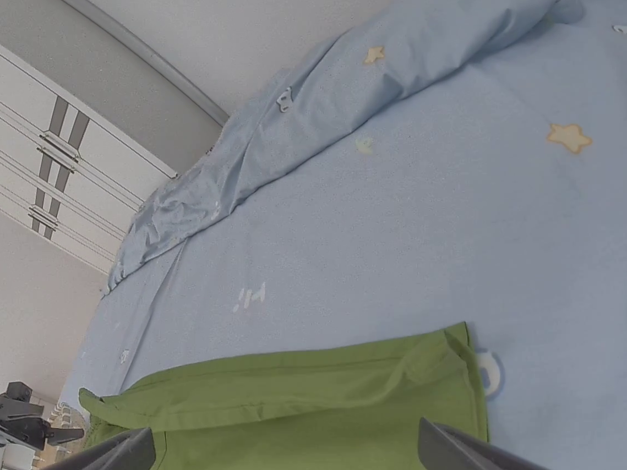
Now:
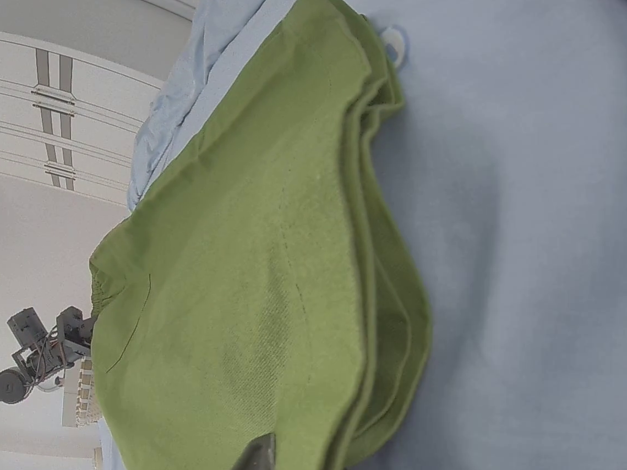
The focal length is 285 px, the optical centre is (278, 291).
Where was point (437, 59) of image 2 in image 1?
[527, 407]
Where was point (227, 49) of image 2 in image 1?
[262, 188]
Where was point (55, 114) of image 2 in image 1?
[56, 164]
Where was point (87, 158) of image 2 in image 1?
[74, 215]
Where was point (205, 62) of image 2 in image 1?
[235, 193]
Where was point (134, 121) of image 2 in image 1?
[131, 196]
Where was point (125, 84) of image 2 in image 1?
[134, 160]
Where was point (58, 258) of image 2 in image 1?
[16, 303]
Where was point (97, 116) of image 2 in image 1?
[96, 180]
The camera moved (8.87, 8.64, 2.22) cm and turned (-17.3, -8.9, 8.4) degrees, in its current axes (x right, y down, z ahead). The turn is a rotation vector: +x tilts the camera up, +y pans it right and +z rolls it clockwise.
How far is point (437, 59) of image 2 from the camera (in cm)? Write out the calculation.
In image 1: (527, 407)
Lens distortion: too large to triangulate
Estimated depth ≈ 7.3 cm
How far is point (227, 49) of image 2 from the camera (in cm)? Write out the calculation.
In image 1: (262, 188)
Lens distortion: too large to triangulate
Estimated depth ≈ 36.9 cm
